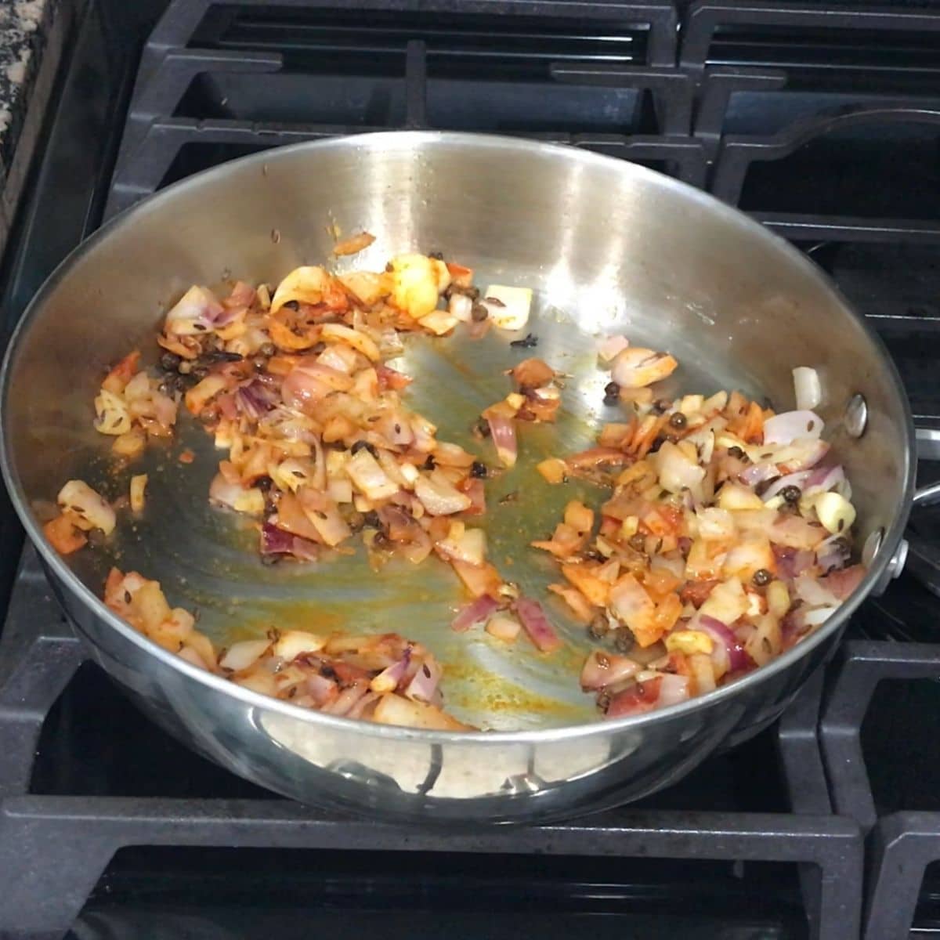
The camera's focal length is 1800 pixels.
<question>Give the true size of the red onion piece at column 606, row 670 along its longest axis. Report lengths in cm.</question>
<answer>around 1.7 cm</answer>
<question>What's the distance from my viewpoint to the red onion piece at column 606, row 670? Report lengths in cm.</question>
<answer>Approximately 52.1 cm.</answer>
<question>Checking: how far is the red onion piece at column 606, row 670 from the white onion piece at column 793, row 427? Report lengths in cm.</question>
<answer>11.5 cm or so.</answer>
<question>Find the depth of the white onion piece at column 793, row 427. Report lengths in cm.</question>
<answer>It's 58.3 cm away.</answer>
